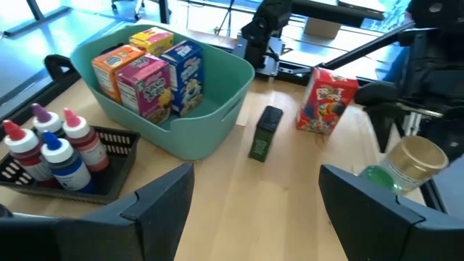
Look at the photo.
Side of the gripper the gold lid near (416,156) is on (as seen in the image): right
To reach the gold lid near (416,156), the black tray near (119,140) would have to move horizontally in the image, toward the right.
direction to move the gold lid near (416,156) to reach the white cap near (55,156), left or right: left
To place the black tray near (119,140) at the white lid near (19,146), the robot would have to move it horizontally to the left in the image.
